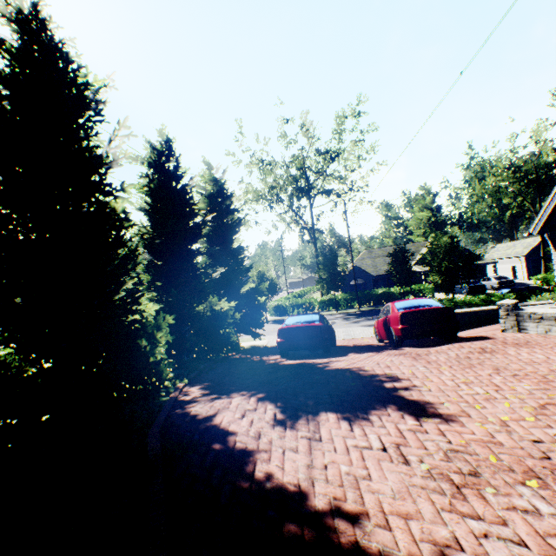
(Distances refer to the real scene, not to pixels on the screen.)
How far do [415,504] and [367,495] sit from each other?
456 mm

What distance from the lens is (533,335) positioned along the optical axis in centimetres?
762

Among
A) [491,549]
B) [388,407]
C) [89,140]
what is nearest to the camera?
[491,549]

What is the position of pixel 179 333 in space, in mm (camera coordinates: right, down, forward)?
(-4035, 2257, 11375)

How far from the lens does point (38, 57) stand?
6367 mm

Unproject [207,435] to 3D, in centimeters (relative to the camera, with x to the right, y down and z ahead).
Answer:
(-118, 263, 464)

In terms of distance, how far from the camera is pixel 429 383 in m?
5.48

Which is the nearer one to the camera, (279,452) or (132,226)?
(279,452)

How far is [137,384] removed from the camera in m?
7.22

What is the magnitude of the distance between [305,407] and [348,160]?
104 ft

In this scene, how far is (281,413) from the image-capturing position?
5.09 metres

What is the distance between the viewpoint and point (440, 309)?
8641mm

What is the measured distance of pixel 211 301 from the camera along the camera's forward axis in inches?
549

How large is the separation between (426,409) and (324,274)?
26030 mm

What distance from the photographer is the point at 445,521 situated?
2.51 m

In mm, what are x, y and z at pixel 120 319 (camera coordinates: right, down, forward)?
(-4039, 1057, 7121)

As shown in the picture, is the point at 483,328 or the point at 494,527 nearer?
the point at 494,527

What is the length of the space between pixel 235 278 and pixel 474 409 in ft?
46.1

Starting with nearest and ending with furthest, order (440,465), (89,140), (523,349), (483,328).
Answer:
(440,465) < (523,349) < (89,140) < (483,328)

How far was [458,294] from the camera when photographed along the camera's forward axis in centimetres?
3334

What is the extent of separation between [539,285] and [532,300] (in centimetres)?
2244

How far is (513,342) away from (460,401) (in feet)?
13.6

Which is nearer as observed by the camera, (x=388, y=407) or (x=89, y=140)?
(x=388, y=407)
